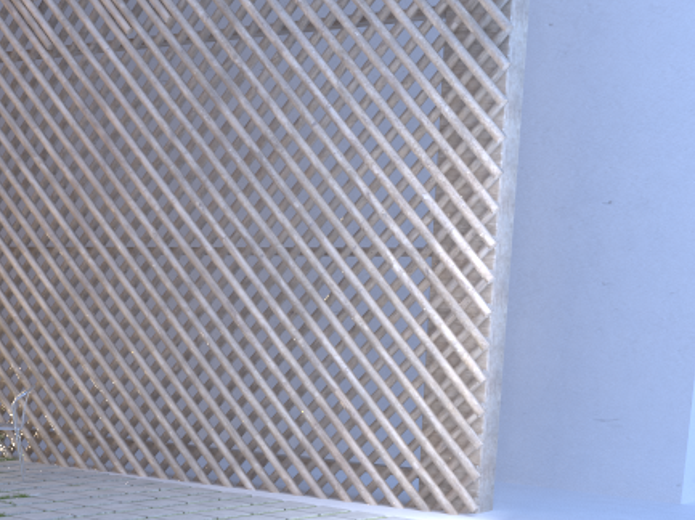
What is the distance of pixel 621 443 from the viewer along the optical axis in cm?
544

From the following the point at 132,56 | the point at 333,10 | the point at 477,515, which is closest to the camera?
the point at 477,515

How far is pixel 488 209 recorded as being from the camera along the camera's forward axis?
186 inches

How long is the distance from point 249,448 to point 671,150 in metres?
1.96

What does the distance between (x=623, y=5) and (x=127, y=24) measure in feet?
6.25

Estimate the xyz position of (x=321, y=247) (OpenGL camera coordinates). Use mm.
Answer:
(-96, 25, -5128)

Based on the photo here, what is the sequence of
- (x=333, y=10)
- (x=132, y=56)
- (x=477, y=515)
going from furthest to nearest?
(x=132, y=56) > (x=333, y=10) > (x=477, y=515)

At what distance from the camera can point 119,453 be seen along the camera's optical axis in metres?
6.35

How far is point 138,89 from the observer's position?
5.55 metres

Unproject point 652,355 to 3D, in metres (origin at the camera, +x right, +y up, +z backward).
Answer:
(1.20, -0.39, -5.40)

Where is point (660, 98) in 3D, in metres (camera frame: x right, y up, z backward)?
(1.18, 0.56, -5.48)

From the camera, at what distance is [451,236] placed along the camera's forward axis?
479cm

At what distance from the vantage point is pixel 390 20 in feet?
16.7

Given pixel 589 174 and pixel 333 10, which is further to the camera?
pixel 589 174

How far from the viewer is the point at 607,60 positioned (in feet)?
18.5

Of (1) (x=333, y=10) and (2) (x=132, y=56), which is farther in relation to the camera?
(2) (x=132, y=56)

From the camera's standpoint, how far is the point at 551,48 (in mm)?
5795

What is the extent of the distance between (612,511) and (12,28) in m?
3.20

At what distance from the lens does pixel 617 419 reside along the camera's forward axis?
17.9 ft

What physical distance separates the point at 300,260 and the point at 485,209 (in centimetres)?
186

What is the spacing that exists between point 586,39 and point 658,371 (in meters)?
1.32

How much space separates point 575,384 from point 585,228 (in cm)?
61

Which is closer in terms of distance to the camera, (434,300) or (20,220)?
(434,300)
